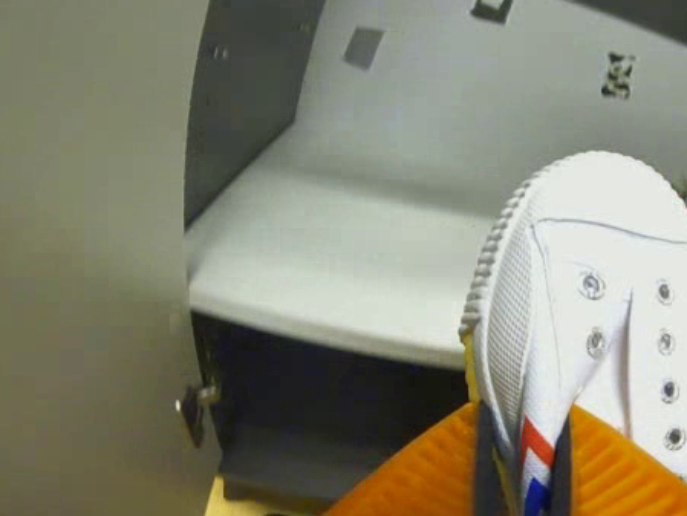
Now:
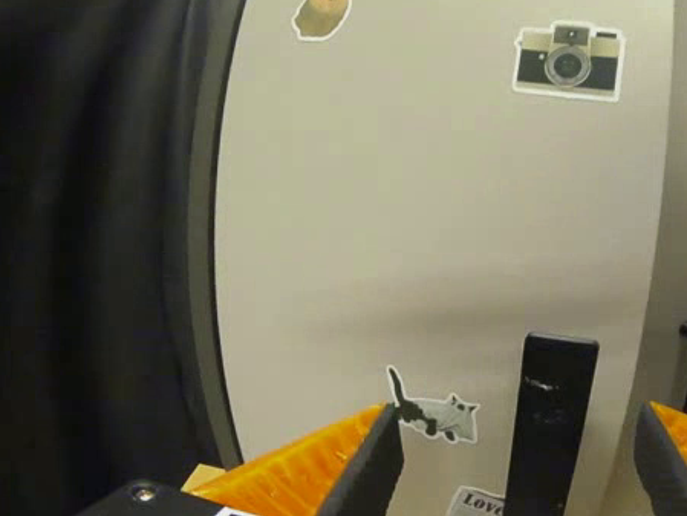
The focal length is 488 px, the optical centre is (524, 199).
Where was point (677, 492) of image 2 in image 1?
on the gripper
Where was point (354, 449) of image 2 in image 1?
moved
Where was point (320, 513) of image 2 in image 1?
on the gripper
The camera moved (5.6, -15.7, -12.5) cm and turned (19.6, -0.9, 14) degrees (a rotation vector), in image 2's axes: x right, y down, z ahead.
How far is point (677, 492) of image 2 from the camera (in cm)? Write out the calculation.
In image 1: it moves with the camera, so can't triangulate
Depth ~ 9.4 cm
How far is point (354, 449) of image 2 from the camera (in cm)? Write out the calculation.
In image 1: it moved, so can't triangulate
Depth ~ 11.0 cm
